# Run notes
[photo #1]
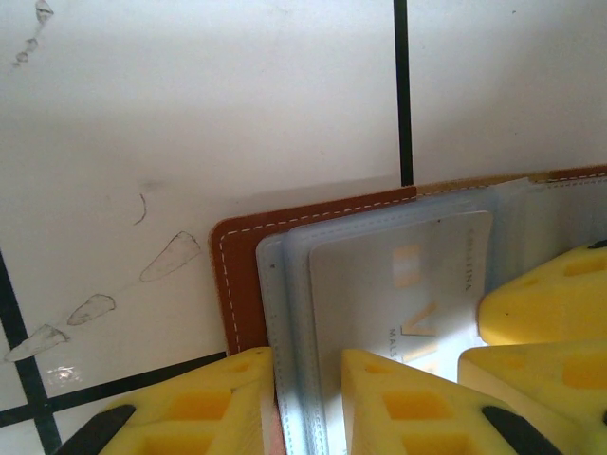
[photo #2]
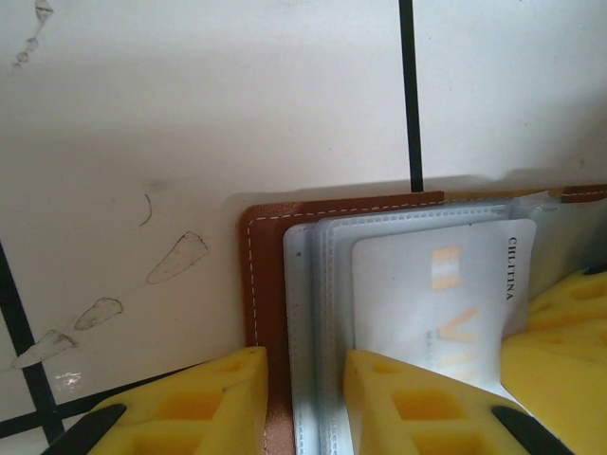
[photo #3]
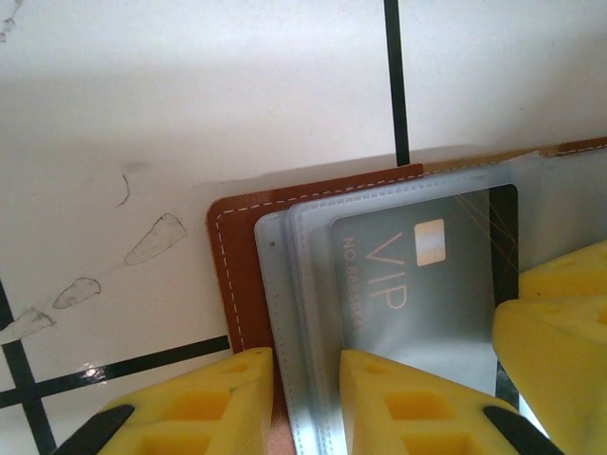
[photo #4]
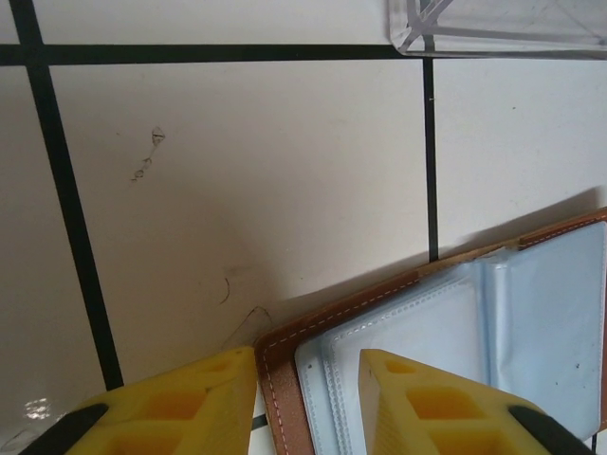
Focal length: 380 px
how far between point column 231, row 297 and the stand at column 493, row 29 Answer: about 4.5 inches
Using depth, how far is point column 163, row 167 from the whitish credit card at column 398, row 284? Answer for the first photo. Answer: about 2.5 inches
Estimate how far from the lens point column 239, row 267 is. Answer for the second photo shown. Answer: about 3.6 inches
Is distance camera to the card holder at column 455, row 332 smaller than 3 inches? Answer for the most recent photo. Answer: nope
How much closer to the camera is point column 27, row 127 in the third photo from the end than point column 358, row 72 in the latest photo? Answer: 1.2 inches
